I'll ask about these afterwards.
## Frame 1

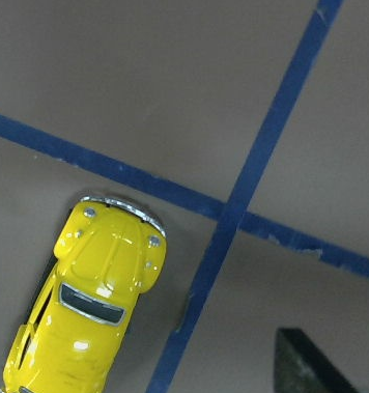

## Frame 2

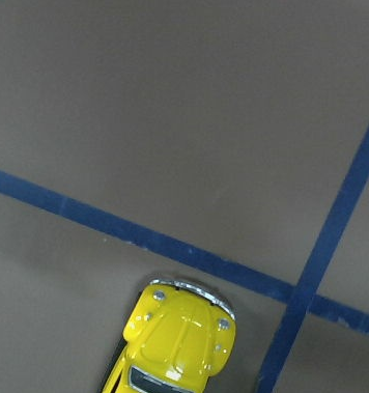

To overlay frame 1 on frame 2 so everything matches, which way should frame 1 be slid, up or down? Down
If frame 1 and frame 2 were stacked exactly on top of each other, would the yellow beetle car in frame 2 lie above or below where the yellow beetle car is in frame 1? Below
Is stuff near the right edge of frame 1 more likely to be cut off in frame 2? Yes
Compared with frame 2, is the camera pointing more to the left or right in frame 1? Right
